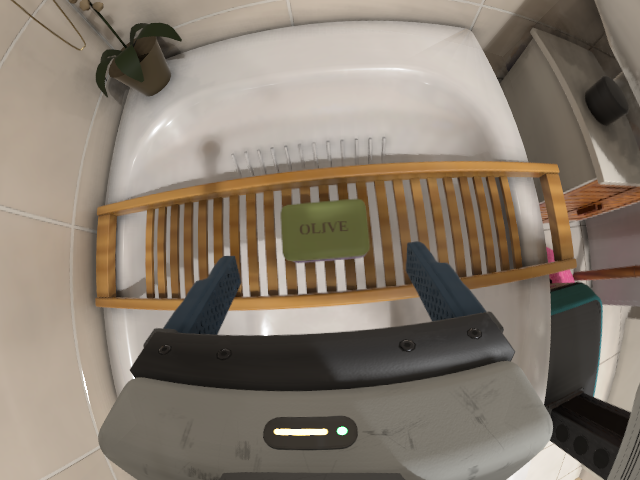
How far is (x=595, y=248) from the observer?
74.0cm

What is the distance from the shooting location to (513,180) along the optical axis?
0.300 metres

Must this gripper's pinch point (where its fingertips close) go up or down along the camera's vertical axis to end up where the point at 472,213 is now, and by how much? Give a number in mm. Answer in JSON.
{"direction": "up", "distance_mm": 46}

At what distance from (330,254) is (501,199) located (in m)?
0.263

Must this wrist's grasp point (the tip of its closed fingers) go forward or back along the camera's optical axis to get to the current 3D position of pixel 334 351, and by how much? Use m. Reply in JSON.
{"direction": "back", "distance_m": 0.096}

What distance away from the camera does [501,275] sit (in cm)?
26.1

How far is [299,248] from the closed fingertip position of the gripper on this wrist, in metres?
0.085

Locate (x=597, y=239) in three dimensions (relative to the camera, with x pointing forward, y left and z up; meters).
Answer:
(0.726, -1.190, 0.002)

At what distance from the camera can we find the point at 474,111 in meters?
0.328

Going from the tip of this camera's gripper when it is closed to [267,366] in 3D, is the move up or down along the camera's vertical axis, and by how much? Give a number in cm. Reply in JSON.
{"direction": "down", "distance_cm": 1.8}

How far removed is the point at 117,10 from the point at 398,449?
0.564 m

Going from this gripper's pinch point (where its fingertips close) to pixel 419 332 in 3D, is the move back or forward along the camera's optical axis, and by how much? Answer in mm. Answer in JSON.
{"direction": "back", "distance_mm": 93}

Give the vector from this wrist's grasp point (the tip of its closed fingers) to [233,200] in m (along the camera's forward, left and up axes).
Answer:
(0.150, 0.105, 0.062)

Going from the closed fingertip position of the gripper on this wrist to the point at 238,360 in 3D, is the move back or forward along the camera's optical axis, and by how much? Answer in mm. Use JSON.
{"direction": "back", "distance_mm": 97}

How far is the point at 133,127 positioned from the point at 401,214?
44.4cm

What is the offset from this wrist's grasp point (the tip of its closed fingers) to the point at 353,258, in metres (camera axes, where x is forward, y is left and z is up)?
(0.120, -0.034, -0.005)

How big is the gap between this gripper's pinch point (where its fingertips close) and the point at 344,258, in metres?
0.115

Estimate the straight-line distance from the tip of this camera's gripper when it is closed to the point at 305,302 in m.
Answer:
0.122

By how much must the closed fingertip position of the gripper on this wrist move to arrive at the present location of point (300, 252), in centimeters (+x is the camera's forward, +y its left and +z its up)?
(8.2, 1.9, 0.3)

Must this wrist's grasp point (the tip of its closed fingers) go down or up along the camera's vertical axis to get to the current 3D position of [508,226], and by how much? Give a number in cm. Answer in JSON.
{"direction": "up", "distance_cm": 3.2}
